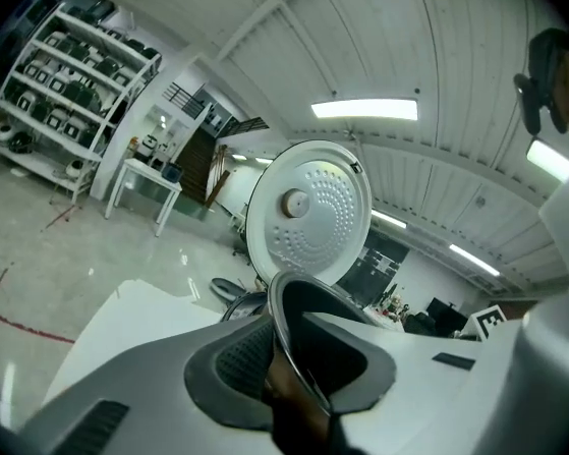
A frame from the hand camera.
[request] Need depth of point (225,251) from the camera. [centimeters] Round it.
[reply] It's 282cm away.
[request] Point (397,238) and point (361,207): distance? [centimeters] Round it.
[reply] Around 475cm, point to point.
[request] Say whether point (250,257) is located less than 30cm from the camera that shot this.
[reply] yes
